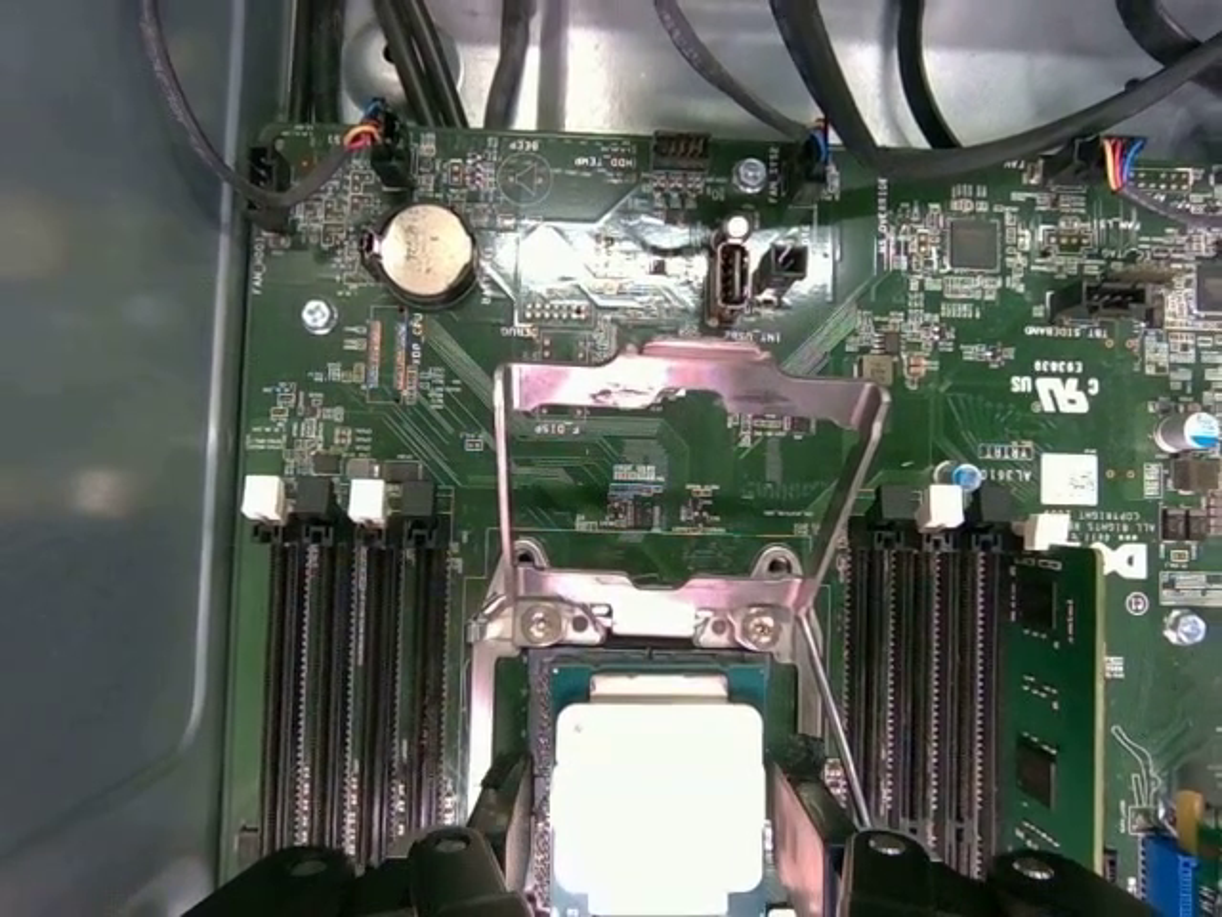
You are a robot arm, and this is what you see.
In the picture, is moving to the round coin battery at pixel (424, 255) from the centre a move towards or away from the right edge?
Away from
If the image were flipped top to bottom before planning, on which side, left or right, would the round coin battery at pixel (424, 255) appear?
Left
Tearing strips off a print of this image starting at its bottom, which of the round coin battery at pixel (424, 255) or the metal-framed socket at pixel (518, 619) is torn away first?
The metal-framed socket
